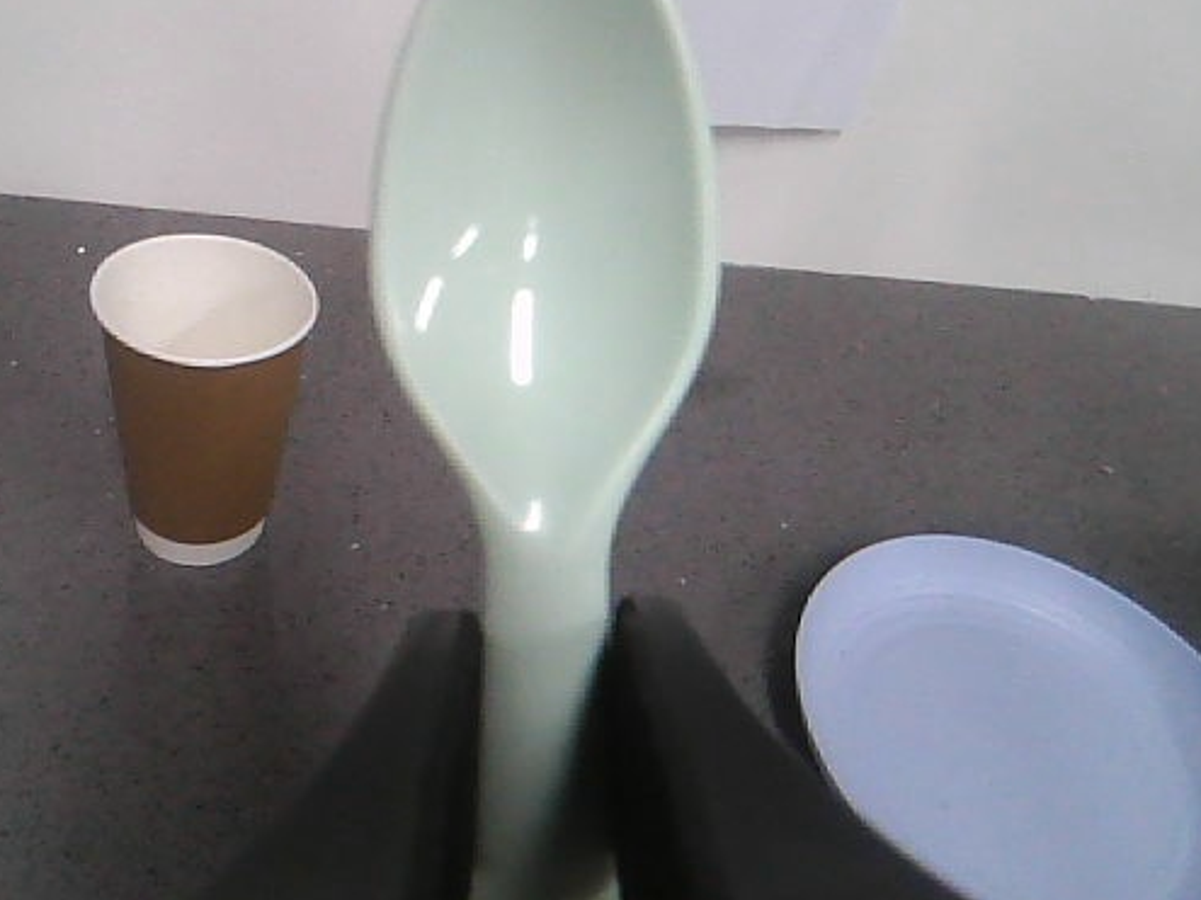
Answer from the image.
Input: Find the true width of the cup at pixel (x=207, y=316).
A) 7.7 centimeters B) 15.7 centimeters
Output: A
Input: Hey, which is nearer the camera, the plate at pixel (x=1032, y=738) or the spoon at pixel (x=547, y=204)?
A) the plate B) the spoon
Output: B
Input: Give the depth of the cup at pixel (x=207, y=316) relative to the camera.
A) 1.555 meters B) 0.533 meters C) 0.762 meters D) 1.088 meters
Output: B
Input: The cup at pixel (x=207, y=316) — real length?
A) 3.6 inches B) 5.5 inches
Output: B
